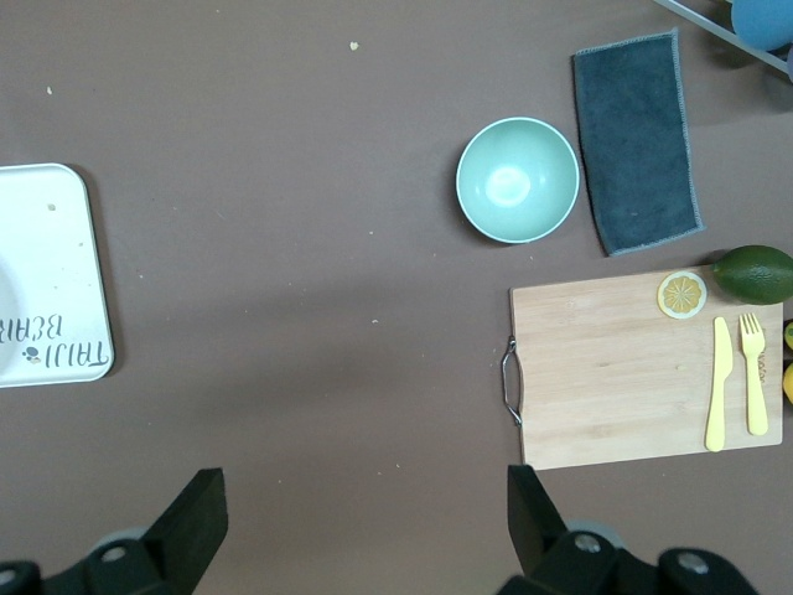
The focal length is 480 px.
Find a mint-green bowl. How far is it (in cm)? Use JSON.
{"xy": [519, 180], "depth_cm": 55.8}
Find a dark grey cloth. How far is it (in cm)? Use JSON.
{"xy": [638, 141], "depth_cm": 55.7}
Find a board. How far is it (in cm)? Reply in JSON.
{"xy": [620, 373], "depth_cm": 59.4}
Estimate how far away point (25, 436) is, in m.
0.61
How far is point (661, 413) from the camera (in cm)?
60.1
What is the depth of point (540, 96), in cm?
55.2
